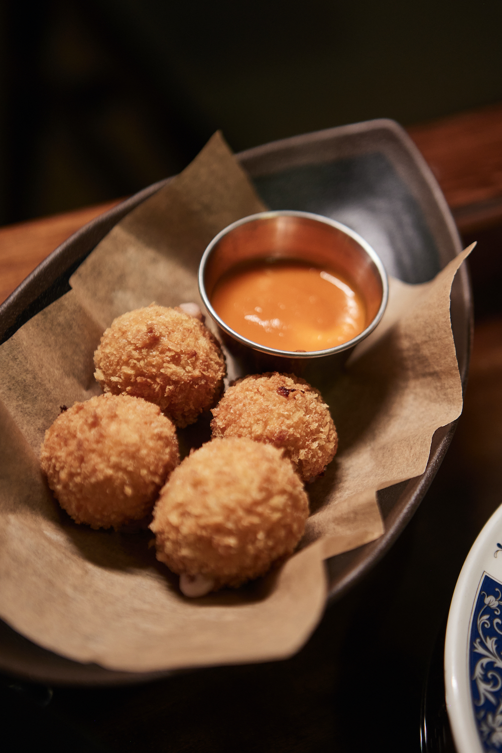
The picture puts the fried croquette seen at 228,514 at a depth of 20.5 centimeters.
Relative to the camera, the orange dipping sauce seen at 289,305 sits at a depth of 27.5 centimeters.
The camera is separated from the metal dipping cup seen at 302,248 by 28.3 centimeters.
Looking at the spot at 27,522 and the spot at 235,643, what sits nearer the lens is the spot at 235,643.
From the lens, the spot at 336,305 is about 27.7 centimeters away.
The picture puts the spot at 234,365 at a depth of 27.1 centimeters.
